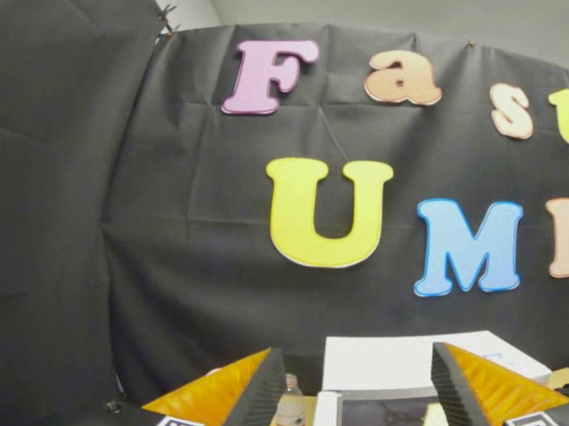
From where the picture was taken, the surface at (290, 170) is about 87.2cm away.
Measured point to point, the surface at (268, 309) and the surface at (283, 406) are 31.7cm apart.
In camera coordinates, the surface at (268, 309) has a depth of 80.0cm.
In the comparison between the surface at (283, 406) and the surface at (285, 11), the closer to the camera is the surface at (283, 406).
